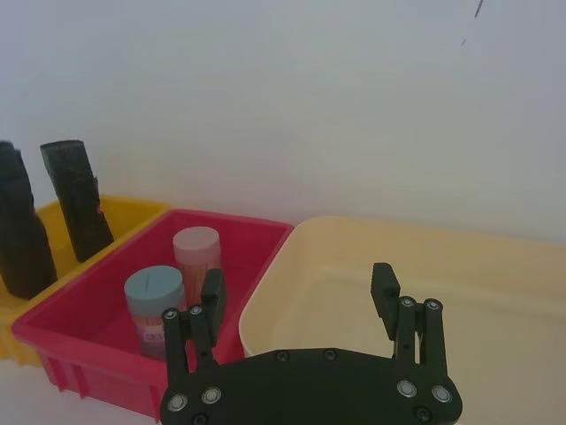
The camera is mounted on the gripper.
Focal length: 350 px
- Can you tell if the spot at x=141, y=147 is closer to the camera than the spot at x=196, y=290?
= no
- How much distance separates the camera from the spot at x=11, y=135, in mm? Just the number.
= 577
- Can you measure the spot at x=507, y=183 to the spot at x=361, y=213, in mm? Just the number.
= 169
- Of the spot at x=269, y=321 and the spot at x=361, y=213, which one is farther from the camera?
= spot at x=361, y=213
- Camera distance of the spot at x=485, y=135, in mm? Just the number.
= 372
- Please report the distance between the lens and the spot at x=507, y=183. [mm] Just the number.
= 388
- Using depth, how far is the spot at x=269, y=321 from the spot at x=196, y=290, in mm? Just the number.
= 95
